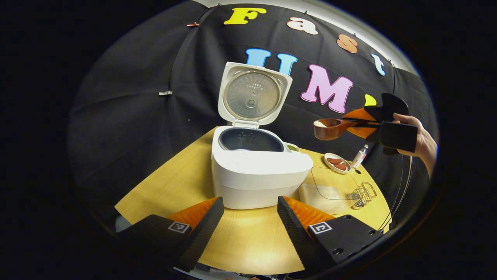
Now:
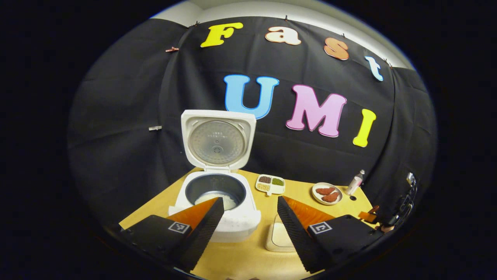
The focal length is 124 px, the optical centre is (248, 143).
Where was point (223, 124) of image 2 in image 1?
[263, 77]
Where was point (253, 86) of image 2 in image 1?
[273, 60]
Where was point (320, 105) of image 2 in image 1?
[331, 83]
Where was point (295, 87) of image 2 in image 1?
[311, 66]
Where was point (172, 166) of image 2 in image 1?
[178, 134]
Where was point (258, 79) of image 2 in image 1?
[279, 55]
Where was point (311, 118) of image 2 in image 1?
[323, 93]
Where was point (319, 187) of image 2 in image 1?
[329, 156]
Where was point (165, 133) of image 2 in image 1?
[175, 99]
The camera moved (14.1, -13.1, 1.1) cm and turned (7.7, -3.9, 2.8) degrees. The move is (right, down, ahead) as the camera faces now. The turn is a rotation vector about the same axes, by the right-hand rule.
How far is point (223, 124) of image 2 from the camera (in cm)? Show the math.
Match in image 1: (263, 77)
Lens distortion: too large to triangulate
Depth ≈ 37.3 cm
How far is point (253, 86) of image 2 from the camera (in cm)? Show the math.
Match in image 1: (273, 60)
Lens distortion: too large to triangulate
Depth ≈ 63.3 cm
